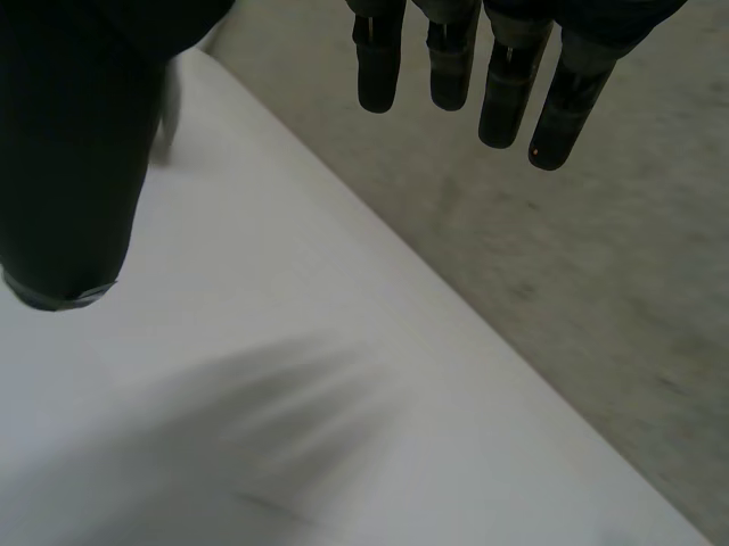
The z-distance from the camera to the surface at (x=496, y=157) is 25.6 inches.
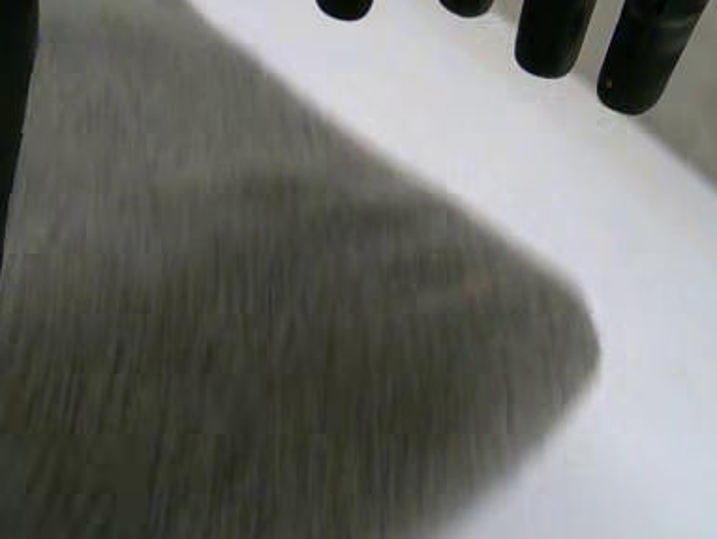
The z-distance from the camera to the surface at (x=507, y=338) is 10.8 inches.
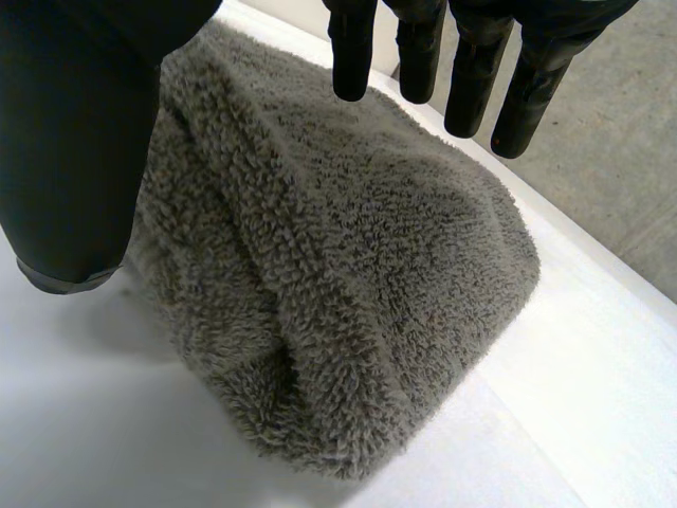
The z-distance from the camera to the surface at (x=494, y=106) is 29.3 inches.
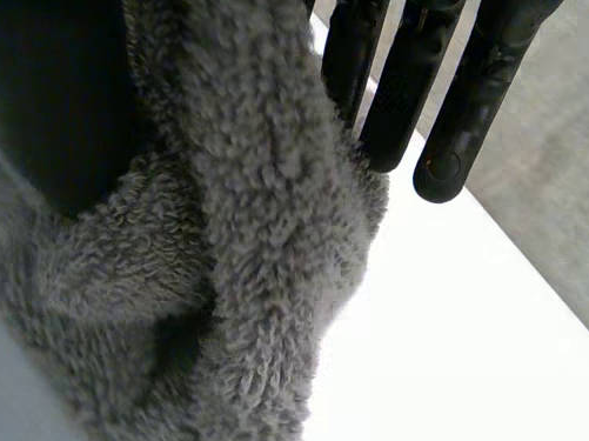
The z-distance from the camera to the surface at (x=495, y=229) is 22.1 inches.
